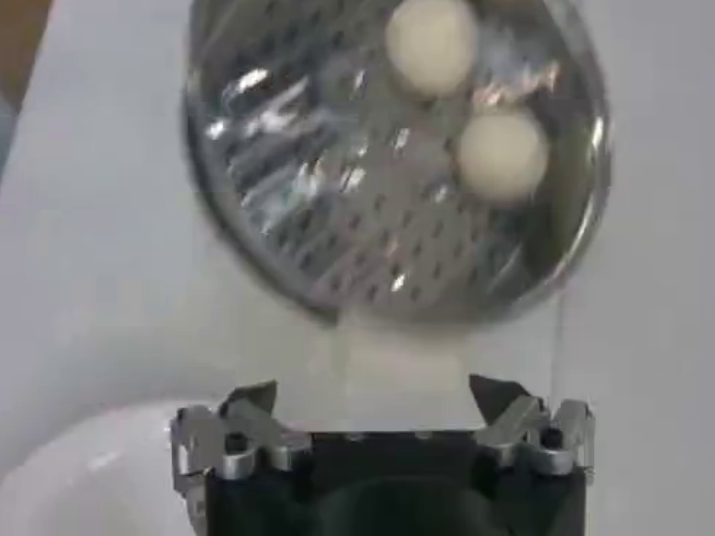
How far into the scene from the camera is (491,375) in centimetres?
51.1

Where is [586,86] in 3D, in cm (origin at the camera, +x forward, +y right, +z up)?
(35.7, 16.9, 13.4)

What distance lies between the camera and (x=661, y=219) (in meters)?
0.513

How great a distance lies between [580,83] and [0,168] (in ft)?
3.119

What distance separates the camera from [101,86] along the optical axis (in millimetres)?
447

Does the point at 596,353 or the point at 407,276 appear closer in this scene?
the point at 407,276

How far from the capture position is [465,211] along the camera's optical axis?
0.393m

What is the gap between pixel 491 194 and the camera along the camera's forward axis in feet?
1.271

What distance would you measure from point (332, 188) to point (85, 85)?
0.272m

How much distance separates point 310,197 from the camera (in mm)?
346

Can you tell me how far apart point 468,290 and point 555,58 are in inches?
7.62

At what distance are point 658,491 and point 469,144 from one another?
36.0 cm

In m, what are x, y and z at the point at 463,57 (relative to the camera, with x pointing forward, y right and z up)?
(0.375, 0.082, 0.162)

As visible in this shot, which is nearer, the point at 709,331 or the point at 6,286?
the point at 6,286

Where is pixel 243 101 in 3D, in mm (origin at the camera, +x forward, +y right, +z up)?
(335, -79, 115)

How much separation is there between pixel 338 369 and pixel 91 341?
0.721 feet

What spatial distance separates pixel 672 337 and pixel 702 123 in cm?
24.5

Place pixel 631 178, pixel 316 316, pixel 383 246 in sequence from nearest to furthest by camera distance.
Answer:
pixel 383 246
pixel 316 316
pixel 631 178

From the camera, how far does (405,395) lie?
0.476 metres

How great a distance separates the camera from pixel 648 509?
0.429m

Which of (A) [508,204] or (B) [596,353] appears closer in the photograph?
(A) [508,204]

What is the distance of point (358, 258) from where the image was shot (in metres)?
0.354

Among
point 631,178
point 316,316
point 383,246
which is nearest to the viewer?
point 383,246
